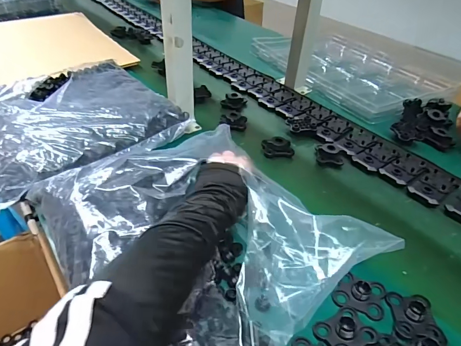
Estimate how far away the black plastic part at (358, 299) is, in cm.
41.2
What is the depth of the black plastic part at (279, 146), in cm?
65.7
